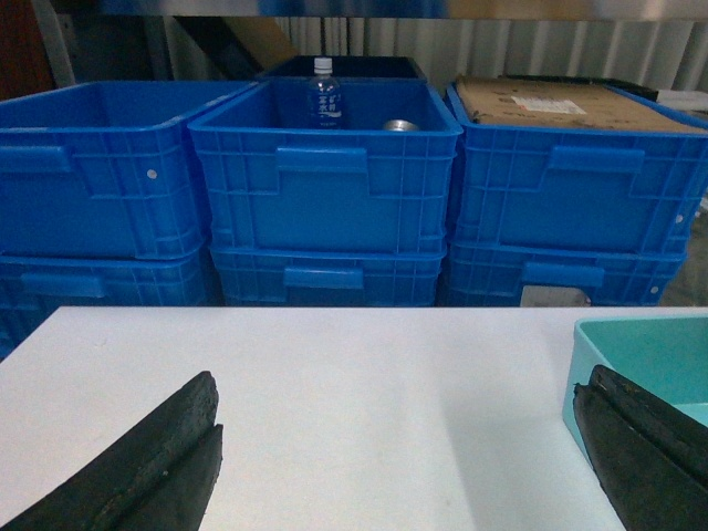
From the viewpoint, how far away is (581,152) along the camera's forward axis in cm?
52.1

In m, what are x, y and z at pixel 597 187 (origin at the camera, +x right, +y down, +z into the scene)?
(0.290, -0.113, 0.557)

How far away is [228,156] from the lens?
52.1 centimetres

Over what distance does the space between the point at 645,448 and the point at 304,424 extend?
1.176 feet

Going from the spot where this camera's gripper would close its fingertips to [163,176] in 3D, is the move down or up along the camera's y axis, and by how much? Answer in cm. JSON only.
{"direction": "up", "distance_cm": 13.7}

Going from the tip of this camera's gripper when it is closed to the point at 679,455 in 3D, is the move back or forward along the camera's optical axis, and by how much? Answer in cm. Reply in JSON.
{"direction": "back", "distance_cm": 2.5}

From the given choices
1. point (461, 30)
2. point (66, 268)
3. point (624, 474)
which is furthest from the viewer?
point (461, 30)

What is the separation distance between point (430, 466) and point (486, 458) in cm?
4.8

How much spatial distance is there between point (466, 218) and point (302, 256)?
0.221 metres

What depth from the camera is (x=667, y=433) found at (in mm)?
78

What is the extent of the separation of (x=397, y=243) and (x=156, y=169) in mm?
294

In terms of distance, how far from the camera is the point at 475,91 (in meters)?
0.761

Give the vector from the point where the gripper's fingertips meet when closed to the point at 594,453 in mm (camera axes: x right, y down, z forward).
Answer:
(43, 17, 1)

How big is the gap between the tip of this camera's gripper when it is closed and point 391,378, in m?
0.371

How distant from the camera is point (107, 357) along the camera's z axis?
19.10 inches

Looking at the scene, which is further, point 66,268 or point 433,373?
point 66,268

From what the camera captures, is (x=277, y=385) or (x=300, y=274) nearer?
(x=277, y=385)

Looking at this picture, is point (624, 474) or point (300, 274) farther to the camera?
point (300, 274)

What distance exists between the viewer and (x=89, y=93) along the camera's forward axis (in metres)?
0.767

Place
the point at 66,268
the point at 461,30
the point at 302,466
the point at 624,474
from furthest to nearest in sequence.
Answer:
1. the point at 461,30
2. the point at 66,268
3. the point at 302,466
4. the point at 624,474

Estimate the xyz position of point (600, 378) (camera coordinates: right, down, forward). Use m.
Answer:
(0.051, 0.022, 0.097)

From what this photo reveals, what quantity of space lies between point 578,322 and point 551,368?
120 mm

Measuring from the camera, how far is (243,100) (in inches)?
26.40

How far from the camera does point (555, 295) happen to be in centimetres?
63.8

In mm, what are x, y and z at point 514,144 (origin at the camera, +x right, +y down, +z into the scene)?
(179, -161, 537)

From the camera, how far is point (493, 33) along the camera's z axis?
6.079 ft

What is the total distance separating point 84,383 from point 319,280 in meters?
0.281
